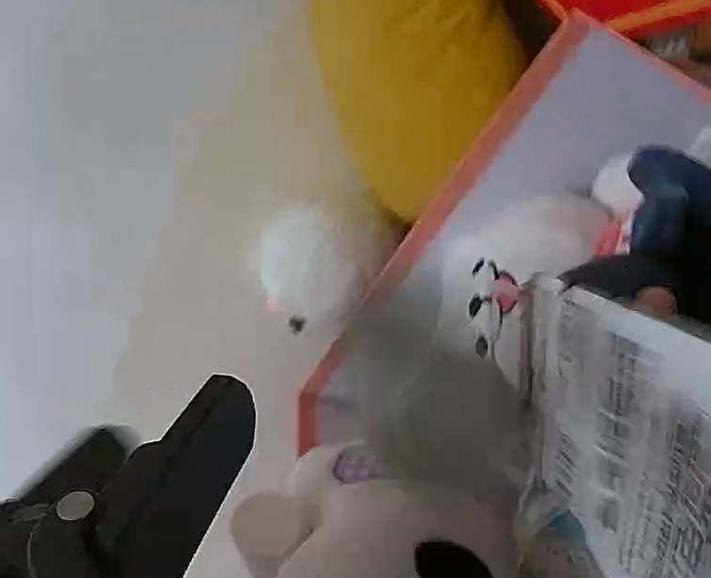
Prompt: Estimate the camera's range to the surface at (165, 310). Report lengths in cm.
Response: 77.1 cm.

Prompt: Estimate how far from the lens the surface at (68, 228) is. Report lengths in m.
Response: 0.728 m.

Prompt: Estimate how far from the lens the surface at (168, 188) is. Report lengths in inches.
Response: 29.4 in.

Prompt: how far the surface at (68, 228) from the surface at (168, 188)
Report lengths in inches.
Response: 6.1 in.

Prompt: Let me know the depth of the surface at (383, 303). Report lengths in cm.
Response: 38.2 cm.

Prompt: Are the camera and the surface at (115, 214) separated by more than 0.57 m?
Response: Yes.

